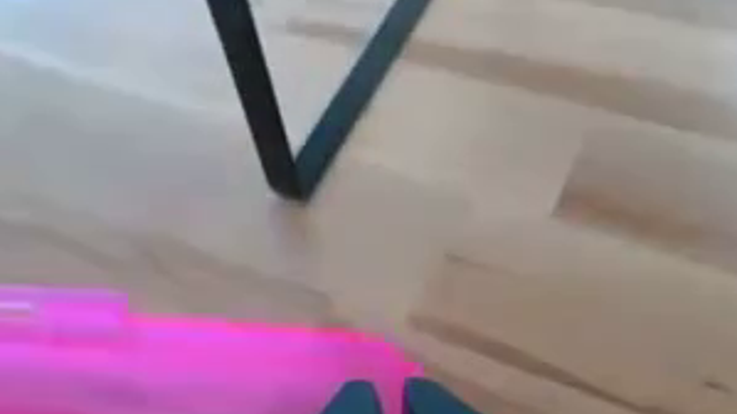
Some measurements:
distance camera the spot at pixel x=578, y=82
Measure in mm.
Seen from the camera, the spot at pixel x=578, y=82 lies at a depth of 259 mm.
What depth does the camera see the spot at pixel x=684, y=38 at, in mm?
The distance from the camera to the spot at pixel x=684, y=38 is 266 mm.
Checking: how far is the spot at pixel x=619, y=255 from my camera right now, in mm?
The camera depth at the spot at pixel x=619, y=255 is 219 mm.
